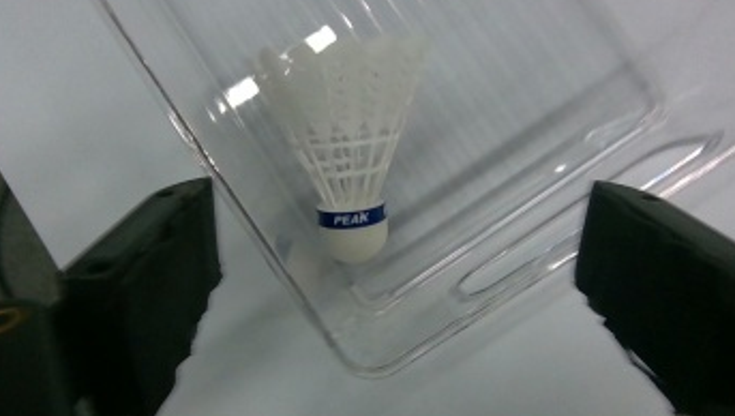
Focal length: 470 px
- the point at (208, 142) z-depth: 0.193 m
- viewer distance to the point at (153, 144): 0.193 m
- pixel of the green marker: Can't see any green marker
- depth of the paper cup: Not found
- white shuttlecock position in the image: (352, 149)
